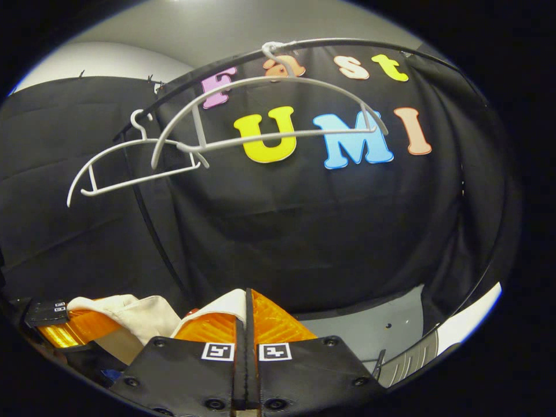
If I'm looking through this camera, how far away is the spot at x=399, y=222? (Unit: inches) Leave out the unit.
34
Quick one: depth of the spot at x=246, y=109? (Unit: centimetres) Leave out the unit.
85
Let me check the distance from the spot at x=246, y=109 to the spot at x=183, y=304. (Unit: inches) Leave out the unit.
53
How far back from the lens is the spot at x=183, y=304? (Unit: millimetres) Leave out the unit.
887
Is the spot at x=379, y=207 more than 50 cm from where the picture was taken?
yes
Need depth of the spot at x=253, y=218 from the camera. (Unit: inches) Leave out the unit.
38
